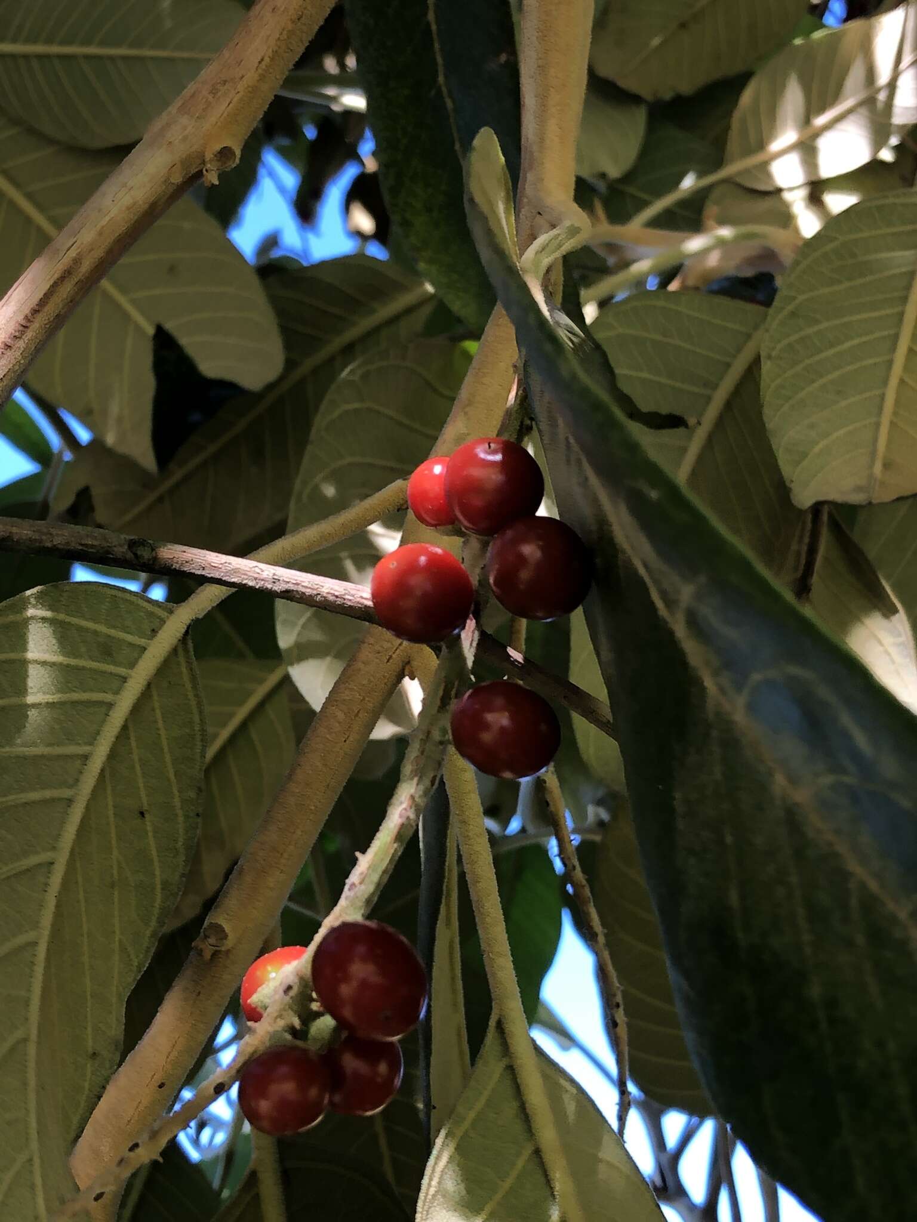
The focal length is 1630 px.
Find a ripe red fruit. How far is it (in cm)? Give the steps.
Pixel: (369, 979)
Edges: (330, 929), (409, 1030)
Apparent size = sqrt((409 - 330)**2 + (1030 - 929)**2) = 128 px
Physical size ~ 1.1 cm
Depth = focal length * physical size / apparent size = 1630 * 1.1 / 128 = 14.0 cm
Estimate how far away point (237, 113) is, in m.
0.19
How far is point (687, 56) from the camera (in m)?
0.31
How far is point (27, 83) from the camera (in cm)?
27.3
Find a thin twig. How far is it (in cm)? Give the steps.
Pixel: (593, 938)
Edges: (553, 767), (622, 1136)
Apparent size = sqrt((622 - 553)**2 + (1136 - 767)**2) = 375 px
Physical size ~ 4.5 cm
Depth = focal length * physical size / apparent size = 1630 * 4.5 / 375 = 19.6 cm
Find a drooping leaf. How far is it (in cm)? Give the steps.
Pixel: (344, 475)
Edges: (311, 703), (402, 347)
Apparent size = sqrt((402 - 311)**2 + (703 - 347)**2) = 367 px
Physical size ~ 5.8 cm
Depth = focal length * physical size / apparent size = 1630 * 5.8 / 367 = 25.8 cm
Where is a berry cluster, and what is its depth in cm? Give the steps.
Pixel: (515, 582)
Edges: (471, 443), (505, 775)
Apparent size = sqrt((505 - 471)**2 + (775 - 443)**2) = 334 px
Physical size ~ 3.0 cm
Depth = focal length * physical size / apparent size = 1630 * 3.0 / 334 = 14.6 cm
